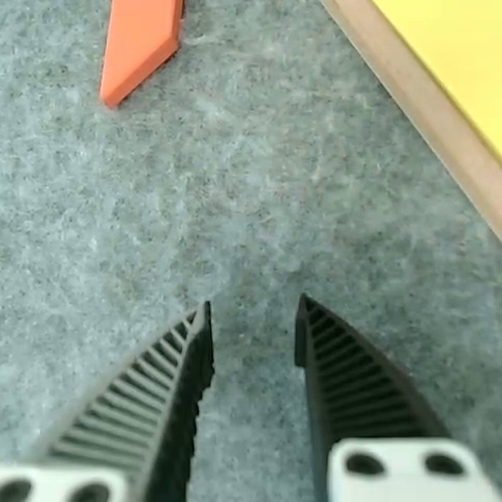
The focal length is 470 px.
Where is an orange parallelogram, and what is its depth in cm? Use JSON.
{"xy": [140, 42], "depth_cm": 16.8}
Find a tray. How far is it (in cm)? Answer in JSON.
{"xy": [447, 146], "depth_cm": 14.3}
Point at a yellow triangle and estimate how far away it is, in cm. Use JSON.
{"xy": [493, 73], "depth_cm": 14.5}
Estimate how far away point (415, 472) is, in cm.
7.0
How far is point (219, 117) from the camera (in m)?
0.165
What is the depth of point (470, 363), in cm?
13.4
